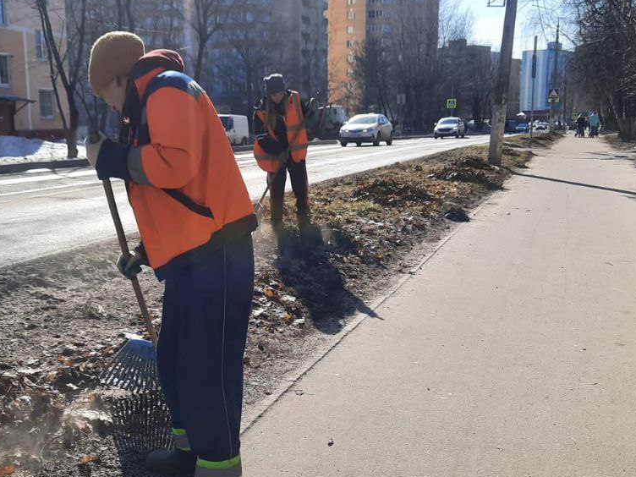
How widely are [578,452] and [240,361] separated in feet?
5.69

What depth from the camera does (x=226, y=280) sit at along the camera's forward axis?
2967mm

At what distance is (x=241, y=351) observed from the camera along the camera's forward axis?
311 cm

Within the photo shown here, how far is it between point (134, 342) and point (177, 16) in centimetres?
4784

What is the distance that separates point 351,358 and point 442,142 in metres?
40.8

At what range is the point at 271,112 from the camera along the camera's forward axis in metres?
9.01

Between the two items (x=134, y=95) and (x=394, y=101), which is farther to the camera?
(x=394, y=101)

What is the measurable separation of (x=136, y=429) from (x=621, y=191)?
48.8ft

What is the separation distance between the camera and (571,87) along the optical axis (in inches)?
2924

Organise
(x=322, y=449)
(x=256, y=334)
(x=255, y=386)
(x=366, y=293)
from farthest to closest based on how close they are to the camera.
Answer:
(x=366, y=293)
(x=256, y=334)
(x=255, y=386)
(x=322, y=449)

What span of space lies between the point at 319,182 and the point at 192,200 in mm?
12684

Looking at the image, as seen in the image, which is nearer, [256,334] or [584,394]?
[584,394]

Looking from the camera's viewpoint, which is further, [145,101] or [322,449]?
[322,449]

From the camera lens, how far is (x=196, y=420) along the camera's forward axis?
2.98 metres

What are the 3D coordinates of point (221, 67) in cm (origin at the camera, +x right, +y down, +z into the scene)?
(-829, -1457, 6673)

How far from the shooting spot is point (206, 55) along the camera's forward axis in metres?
68.2

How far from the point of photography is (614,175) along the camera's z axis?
68.7ft

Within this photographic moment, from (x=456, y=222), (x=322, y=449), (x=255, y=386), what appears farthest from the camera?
(x=456, y=222)

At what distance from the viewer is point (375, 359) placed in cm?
510

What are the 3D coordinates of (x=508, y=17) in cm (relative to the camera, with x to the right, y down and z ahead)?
(508, -592, 2162)

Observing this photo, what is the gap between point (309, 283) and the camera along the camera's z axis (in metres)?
7.03

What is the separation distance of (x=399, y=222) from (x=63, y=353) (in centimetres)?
644

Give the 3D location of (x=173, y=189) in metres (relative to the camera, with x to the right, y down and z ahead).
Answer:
(-0.54, -0.18, 2.90)
